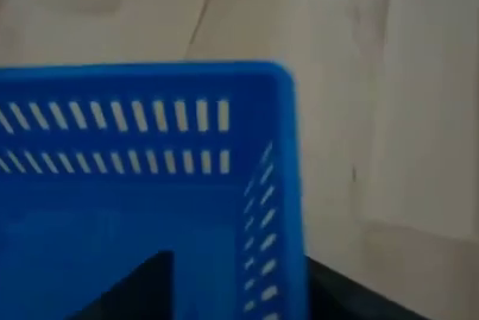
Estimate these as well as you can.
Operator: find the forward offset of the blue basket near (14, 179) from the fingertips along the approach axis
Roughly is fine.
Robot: 6 centimetres.
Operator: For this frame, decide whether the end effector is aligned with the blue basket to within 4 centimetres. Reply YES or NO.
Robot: NO.
